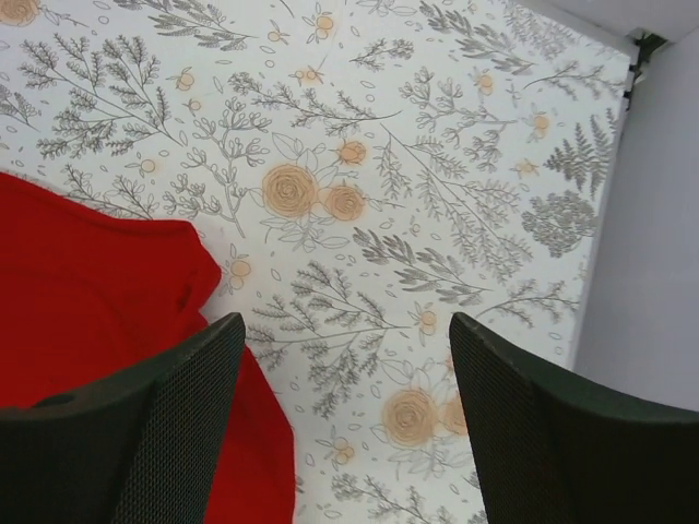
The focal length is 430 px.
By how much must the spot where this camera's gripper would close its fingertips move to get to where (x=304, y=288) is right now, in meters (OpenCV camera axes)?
(-0.030, -0.004, 0.150)

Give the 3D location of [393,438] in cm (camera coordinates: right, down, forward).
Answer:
(3.0, 11.9, 29.7)

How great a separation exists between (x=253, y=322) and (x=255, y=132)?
0.14 meters

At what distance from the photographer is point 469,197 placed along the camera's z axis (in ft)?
1.10

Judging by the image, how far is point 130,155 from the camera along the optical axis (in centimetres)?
28.8

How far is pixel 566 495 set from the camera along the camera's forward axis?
0.07 meters

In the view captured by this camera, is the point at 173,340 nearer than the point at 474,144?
Yes

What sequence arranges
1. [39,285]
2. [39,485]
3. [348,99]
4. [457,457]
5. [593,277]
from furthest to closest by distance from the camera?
[593,277] > [348,99] > [457,457] > [39,285] > [39,485]

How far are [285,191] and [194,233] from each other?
6.9cm

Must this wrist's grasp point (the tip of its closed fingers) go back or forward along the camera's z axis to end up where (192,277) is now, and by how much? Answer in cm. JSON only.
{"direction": "forward", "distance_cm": 13.0}

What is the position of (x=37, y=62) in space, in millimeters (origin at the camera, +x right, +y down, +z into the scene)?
(-209, -137, 285)

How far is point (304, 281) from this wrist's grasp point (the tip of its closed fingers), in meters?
0.15

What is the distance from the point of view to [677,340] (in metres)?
0.29

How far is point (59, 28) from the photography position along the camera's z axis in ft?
0.95

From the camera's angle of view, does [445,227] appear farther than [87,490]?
Yes

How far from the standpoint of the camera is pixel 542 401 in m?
0.08

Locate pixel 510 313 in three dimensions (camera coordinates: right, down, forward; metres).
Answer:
(0.123, 0.036, 0.327)

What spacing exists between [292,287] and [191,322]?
0.07 metres

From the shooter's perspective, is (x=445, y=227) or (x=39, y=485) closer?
(x=39, y=485)

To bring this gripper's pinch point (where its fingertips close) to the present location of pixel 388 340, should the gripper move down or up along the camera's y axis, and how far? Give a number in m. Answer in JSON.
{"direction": "down", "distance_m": 0.033}

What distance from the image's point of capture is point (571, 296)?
1.115ft

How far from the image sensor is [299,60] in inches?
12.69

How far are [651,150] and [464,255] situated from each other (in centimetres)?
20.3

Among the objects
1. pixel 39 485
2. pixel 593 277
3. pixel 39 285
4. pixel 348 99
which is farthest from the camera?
pixel 593 277

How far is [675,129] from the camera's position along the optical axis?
35.7cm

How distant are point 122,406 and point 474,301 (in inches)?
11.15

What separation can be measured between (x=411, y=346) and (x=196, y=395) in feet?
0.73
